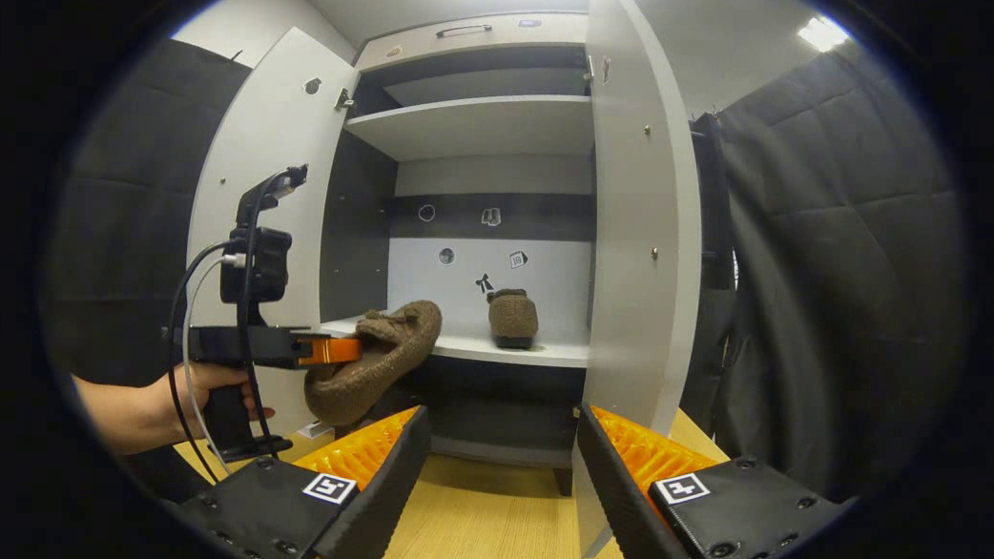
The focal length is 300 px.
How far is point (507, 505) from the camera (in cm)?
38.3
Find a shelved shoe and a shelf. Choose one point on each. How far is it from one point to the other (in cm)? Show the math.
Shelved shoe: pixel (511, 318), depth ≈ 44.6 cm
Shelf: pixel (467, 344), depth ≈ 44.2 cm
Offset in the image plane ≈ 7.9 cm
Depth offset = 44.6 - 44.2 = 0.4 cm
Distance = √(offset in the image plane² + depth offset²) = √(7.9² + 0.4²) = 7.9 cm
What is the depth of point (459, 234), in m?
0.70
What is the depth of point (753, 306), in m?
0.78
